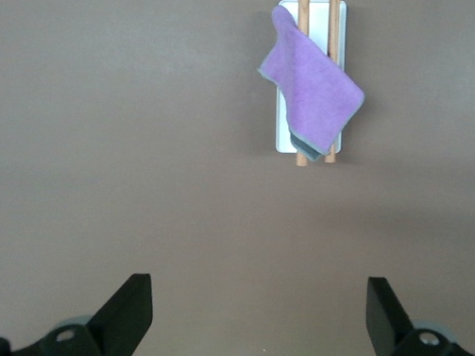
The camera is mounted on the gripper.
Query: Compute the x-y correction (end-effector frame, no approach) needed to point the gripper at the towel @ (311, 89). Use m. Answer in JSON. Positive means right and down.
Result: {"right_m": 0.045, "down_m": -0.125}
